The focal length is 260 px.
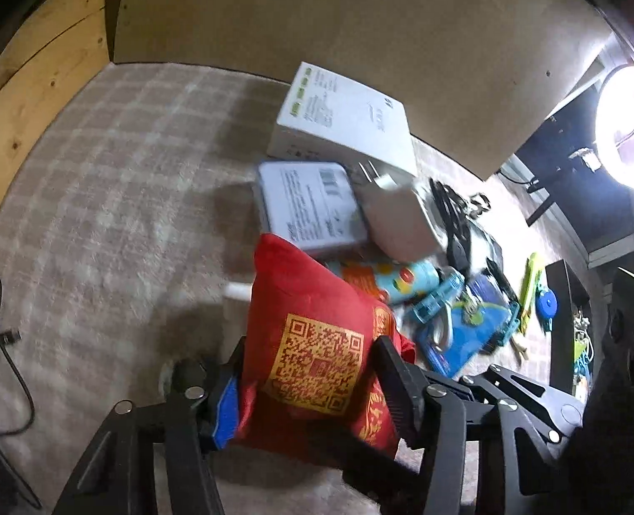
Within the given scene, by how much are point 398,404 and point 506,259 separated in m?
0.33

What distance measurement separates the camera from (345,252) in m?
0.17

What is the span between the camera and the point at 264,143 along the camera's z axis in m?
0.20

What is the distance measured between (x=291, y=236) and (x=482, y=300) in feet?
0.59

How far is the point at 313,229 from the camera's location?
155 millimetres

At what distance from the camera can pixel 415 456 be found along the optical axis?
0.16 meters

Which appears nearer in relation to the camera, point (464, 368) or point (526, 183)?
point (464, 368)

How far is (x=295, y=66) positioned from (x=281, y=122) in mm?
122

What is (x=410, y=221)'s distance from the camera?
162 millimetres

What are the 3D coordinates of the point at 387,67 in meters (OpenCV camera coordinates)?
(0.077, -0.211, 0.218)

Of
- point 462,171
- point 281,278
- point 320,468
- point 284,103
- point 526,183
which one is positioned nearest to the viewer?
point 281,278

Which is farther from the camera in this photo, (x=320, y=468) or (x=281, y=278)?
(x=320, y=468)

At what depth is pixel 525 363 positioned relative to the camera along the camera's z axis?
246 mm

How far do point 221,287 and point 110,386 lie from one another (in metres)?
0.10

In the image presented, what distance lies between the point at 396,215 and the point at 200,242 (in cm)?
13.3

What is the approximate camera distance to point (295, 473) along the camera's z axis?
12.8 cm

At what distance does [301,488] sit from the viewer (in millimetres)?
125

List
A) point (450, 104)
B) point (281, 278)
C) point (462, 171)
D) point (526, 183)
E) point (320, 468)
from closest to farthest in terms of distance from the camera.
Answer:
point (281, 278) → point (320, 468) → point (450, 104) → point (462, 171) → point (526, 183)

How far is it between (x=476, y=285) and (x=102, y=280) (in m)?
0.30

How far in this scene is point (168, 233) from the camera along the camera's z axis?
0.506 ft

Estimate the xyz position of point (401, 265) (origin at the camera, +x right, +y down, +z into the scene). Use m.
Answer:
(0.062, 0.005, 0.180)

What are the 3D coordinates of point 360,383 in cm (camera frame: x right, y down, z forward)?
(1.8, 5.0, 9.3)

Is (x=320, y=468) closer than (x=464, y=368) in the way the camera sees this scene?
Yes
